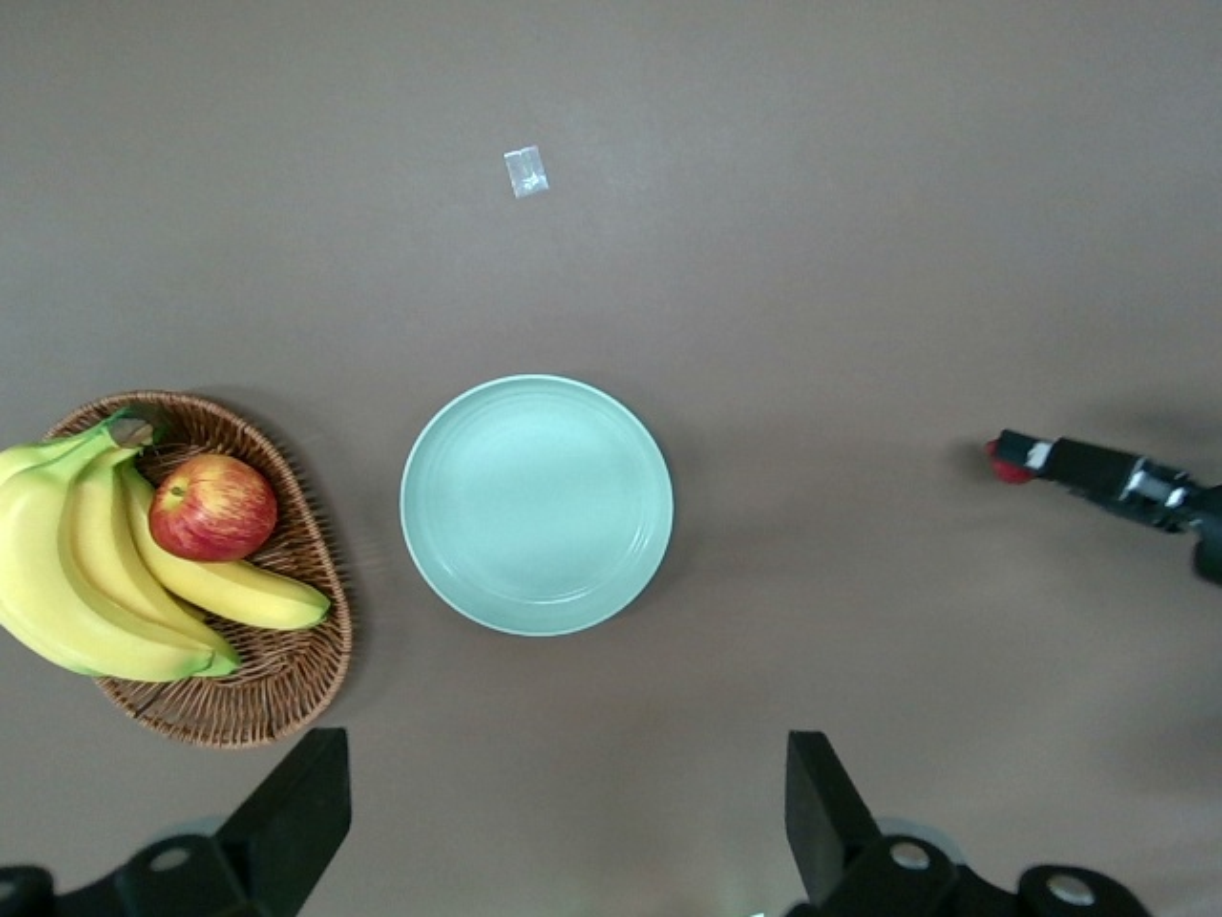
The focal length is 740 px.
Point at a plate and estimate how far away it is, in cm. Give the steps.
Location: (537, 501)
Opposite edges: (401, 505), (673, 505)
Apparent span = 673 - 401 = 272 px
Actual span ≈ 19.7 cm
Distance from the camera = focal length · actual span / apparent span = 740 · 19.7 / 272 = 53.6 cm
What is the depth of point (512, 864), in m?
0.631
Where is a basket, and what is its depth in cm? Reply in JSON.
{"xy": [291, 673], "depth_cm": 57.4}
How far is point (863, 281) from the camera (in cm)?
52.9
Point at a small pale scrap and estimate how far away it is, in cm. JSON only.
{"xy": [524, 163], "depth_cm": 50.6}
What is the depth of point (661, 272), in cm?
52.5
